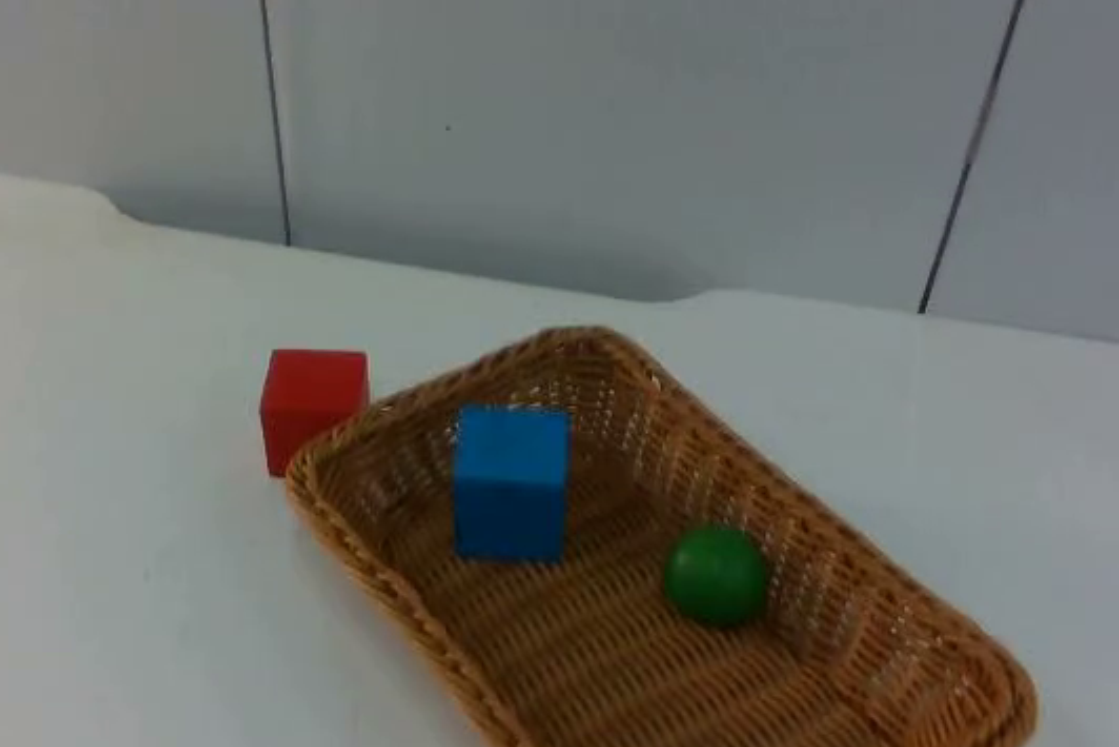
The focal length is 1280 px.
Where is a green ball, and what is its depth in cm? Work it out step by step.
Position in the image: (718, 577)
Opposite edges: (665, 576), (768, 576)
Size in pixels = 768 - 665 = 103 px
Real size: about 4.3 cm
Depth = focal length * real size / size in pixels = 1280 * 4.3 / 103 = 53.4 cm
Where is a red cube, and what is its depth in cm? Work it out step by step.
Position in the image: (314, 407)
Opposite edges: (261, 413), (356, 413)
Size in pixels = 356 - 261 = 95 px
Real size: about 4.6 cm
Depth = focal length * real size / size in pixels = 1280 * 4.6 / 95 = 62.0 cm
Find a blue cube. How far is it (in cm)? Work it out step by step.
Position in the image: (514, 482)
Opposite edges: (511, 407), (511, 560)
Size in pixels = 560 - 407 = 153 px
Real size: about 7.0 cm
Depth = focal length * real size / size in pixels = 1280 * 7.0 / 153 = 58.6 cm
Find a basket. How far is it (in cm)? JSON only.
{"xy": [446, 649], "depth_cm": 49.7}
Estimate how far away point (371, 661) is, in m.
0.571
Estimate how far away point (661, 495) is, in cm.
61.3
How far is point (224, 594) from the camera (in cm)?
60.3
